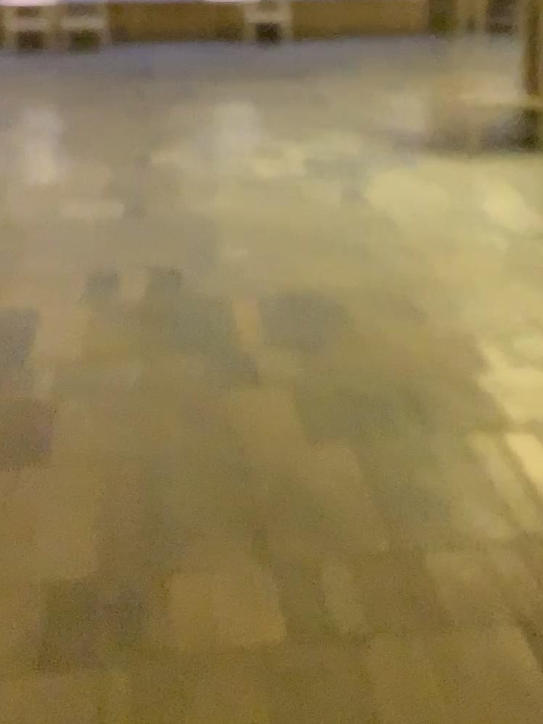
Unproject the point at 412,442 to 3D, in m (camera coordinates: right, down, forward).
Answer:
(0.39, 0.22, 3.26)

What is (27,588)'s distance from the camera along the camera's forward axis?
8.63 feet

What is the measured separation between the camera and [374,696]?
87.9 inches

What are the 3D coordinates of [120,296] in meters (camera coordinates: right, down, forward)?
(-0.58, -0.25, 4.52)

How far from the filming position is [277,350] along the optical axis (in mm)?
3956

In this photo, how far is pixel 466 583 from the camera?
258cm

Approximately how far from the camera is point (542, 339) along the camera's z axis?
397 centimetres

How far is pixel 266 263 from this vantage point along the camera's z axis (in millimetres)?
4851

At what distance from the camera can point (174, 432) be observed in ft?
11.1

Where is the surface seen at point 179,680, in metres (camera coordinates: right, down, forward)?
(-0.17, 0.59, 2.30)

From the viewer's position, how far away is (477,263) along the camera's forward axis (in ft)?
15.7

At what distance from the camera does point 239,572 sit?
8.72ft
